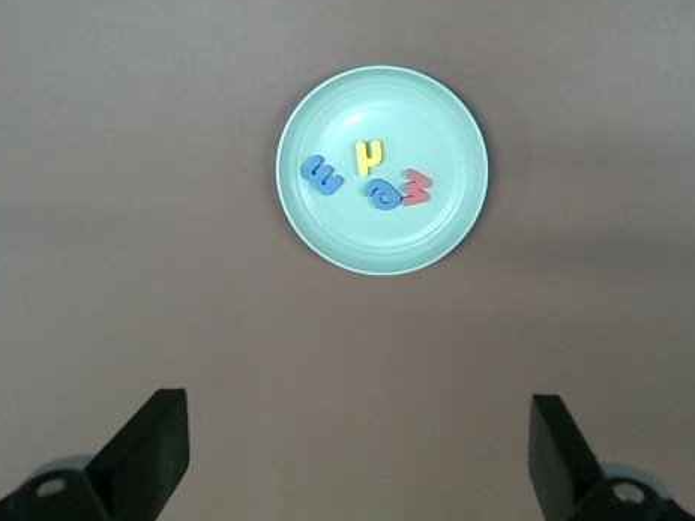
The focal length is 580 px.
<question>Before the grasp: does the matte round mint-green plate fit within a 300 millimeters grip aperture?</question>
<answer>yep</answer>
